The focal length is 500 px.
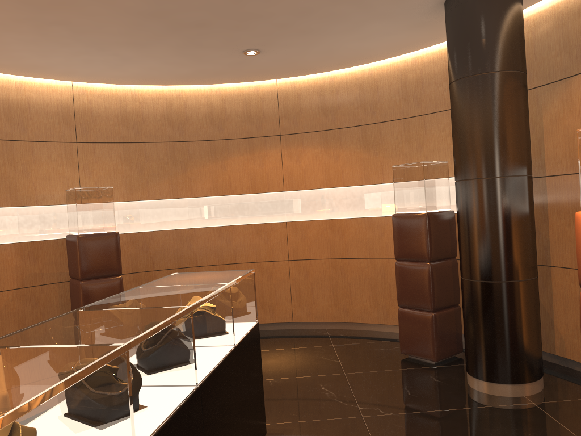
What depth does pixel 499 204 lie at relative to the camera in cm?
401

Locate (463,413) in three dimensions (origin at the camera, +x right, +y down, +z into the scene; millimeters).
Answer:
(1314, 1478, 3815)

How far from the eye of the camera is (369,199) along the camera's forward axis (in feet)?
20.6

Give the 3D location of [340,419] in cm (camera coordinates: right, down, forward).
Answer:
(38, 154, 384)

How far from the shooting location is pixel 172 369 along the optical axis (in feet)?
6.71

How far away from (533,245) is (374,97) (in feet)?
9.36

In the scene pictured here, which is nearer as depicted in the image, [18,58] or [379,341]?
[18,58]

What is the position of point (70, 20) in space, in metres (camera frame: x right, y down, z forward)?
(-1.83, -1.64, 4.18)

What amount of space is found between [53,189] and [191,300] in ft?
14.0

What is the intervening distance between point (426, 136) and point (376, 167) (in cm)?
73

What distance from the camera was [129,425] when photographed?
1671 millimetres

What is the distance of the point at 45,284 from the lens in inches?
231

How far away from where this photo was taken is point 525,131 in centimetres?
406

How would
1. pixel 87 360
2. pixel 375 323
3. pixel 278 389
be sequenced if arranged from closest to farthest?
1. pixel 87 360
2. pixel 278 389
3. pixel 375 323

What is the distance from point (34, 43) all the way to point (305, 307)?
4300 mm

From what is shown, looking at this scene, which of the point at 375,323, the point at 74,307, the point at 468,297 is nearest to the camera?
the point at 468,297

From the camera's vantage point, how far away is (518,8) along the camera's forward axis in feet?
13.2

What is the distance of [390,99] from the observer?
6055 mm

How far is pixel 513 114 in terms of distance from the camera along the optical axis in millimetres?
4000

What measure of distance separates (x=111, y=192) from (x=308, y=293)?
278 cm

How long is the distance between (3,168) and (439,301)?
4877mm
